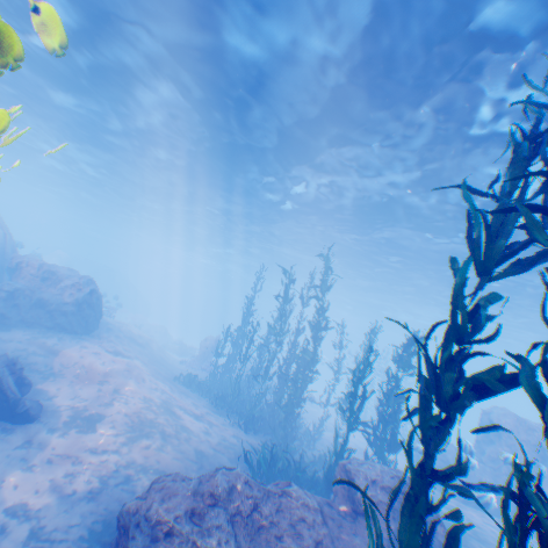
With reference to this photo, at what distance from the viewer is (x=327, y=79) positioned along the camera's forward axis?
503 inches

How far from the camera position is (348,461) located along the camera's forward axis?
372 inches

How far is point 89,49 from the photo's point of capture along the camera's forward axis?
48.6 feet

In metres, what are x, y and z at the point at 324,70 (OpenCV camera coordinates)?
(1.69, -7.04, 12.40)

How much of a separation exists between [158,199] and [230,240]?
9686 millimetres

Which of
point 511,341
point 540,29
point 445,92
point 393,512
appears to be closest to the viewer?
point 393,512

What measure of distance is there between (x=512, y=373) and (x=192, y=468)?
8.77 metres

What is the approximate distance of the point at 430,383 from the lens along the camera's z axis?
462cm

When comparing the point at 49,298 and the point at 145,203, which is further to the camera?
the point at 145,203

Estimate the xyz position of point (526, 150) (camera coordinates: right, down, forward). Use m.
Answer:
(3.03, -1.52, 4.70)

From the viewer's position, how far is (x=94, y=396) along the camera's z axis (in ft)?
40.6

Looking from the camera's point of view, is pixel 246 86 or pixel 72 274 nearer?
pixel 246 86

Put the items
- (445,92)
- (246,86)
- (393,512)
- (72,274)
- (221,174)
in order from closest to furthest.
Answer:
(393,512) → (445,92) → (246,86) → (72,274) → (221,174)

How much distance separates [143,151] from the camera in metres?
23.9

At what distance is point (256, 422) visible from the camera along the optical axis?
627 inches

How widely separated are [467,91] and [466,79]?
0.51m

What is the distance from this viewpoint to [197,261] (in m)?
62.4

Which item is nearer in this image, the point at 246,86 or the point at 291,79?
the point at 291,79

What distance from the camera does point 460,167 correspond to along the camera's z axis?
51.4ft

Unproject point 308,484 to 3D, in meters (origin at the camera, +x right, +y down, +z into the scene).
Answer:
(0.89, 5.94, 11.37)

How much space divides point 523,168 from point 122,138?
23.6 metres

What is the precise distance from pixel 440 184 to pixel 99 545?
17.4 metres

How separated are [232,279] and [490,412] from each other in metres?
51.5
